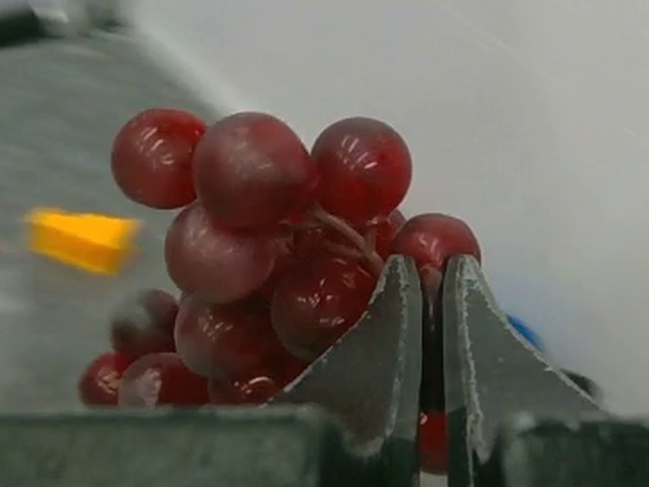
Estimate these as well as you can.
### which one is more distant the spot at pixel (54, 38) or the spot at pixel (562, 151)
spot at pixel (54, 38)

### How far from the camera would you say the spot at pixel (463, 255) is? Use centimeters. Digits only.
13.9

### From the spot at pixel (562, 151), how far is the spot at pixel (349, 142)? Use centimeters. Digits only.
48.4

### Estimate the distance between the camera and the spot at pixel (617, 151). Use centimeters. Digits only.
56.0

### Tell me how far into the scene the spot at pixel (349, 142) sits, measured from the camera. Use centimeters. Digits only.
15.1

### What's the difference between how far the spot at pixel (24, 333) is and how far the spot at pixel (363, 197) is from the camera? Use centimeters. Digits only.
44.9

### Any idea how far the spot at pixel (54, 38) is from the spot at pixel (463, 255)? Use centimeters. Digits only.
87.9

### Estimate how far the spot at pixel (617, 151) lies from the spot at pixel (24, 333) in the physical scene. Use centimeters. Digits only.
45.6

